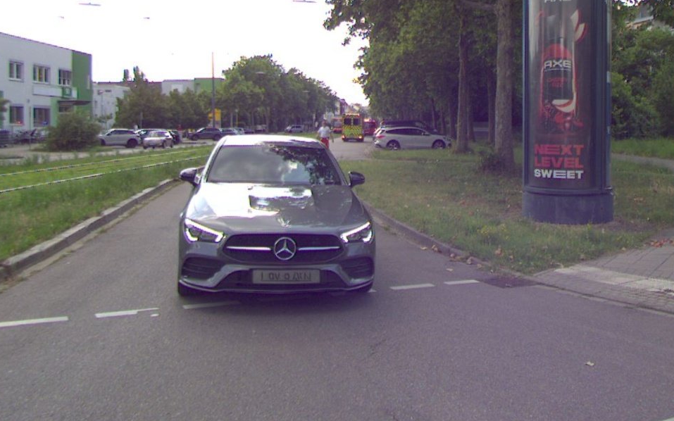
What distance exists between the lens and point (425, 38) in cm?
3715

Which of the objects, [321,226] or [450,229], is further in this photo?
[450,229]

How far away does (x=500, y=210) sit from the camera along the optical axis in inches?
509

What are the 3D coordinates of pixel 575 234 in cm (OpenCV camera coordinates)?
(336, 32, 972)

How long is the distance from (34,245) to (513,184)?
36.8 ft

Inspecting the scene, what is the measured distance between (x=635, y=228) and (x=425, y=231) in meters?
3.69

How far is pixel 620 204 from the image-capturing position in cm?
1342

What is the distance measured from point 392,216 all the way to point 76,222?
4.90m

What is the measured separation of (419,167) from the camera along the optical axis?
20.4 metres

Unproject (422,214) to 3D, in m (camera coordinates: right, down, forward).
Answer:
(1.43, 0.05, 11.56)

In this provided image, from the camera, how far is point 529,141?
11825 mm

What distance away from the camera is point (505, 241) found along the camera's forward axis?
894 centimetres

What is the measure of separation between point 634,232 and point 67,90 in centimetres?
7074

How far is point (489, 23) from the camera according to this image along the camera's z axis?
27.4 meters

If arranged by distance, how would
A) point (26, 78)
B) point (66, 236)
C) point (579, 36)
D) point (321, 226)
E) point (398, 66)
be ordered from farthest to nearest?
1. point (26, 78)
2. point (398, 66)
3. point (579, 36)
4. point (66, 236)
5. point (321, 226)

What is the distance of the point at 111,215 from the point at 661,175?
14996 mm

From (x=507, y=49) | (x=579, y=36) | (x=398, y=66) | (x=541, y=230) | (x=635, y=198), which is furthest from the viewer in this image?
(x=398, y=66)

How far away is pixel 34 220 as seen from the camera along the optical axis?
1044 cm

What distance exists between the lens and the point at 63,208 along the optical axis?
1207cm

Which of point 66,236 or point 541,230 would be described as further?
point 541,230

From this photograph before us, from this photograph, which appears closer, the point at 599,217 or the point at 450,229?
the point at 450,229

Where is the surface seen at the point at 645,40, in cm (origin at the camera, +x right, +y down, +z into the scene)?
(3084, -1623, 6673)

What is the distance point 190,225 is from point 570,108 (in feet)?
23.4
